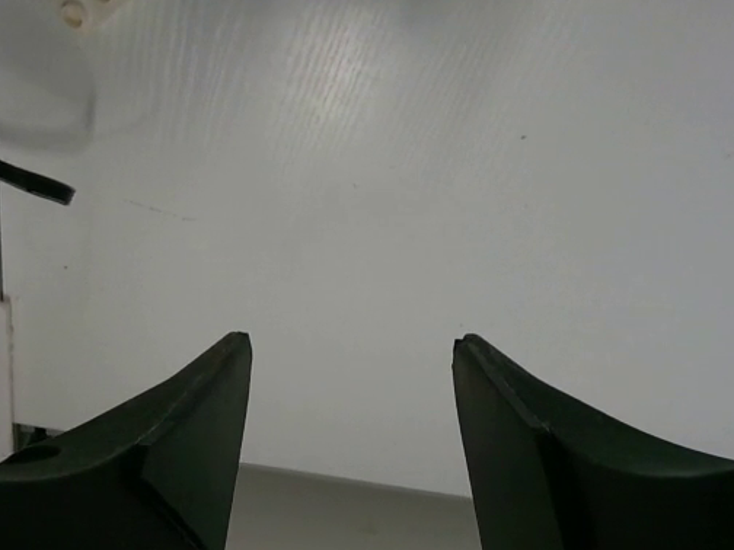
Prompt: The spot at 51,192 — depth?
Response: I'd estimate 22 centimeters.

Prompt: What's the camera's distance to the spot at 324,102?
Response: 26 centimeters or so.

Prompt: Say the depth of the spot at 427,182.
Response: The camera is 29 centimeters from the spot at 427,182.

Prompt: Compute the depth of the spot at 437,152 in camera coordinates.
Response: About 28 centimeters from the camera.

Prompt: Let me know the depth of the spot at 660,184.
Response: Its depth is about 30 centimeters.

